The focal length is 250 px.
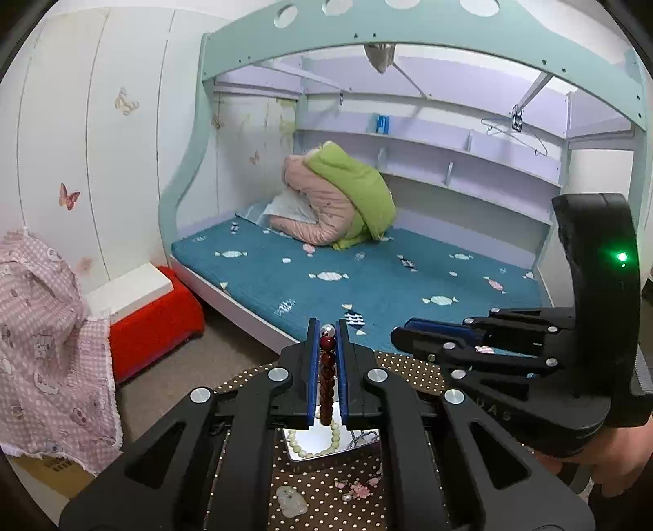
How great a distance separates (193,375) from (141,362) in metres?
0.277

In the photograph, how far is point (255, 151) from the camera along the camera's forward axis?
1546 millimetres

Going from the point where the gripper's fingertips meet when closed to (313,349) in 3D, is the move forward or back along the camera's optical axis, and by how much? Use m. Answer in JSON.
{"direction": "back", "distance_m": 0.041}

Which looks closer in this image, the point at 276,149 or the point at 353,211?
the point at 353,211

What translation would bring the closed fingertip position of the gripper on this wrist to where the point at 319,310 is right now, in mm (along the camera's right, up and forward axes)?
(-26, -142, 780)

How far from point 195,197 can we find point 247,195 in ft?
1.357

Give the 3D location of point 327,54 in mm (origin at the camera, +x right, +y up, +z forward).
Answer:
(10, 1558, 1397)

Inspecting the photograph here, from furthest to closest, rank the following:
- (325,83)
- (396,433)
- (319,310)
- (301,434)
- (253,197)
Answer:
1. (253,197)
2. (325,83)
3. (319,310)
4. (301,434)
5. (396,433)

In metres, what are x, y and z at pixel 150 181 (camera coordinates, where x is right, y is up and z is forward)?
(-0.911, 0.419, 1.013)

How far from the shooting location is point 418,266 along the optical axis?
4.105 feet

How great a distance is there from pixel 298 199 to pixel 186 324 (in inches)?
35.84

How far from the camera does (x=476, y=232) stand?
1.402 meters

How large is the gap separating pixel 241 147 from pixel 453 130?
1344 millimetres

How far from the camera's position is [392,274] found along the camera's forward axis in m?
1.164

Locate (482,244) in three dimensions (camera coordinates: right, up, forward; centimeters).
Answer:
(101.8, 11.5, 140.5)

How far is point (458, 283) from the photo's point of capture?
1123 millimetres

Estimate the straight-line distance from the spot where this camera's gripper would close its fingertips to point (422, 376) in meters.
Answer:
0.308

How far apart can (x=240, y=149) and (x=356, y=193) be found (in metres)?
0.820

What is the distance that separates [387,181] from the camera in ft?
5.280

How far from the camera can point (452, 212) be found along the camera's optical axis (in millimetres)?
1450

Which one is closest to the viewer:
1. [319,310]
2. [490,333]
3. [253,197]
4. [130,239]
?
[490,333]

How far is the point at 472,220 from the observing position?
139.1 cm

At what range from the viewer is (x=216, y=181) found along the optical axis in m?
1.379

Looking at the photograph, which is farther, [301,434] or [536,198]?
[536,198]

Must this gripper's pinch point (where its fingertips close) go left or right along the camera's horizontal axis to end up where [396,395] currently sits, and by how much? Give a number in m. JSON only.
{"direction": "right", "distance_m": 0.021}

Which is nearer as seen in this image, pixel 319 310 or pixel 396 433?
pixel 396 433

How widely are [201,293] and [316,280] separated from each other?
0.578 metres
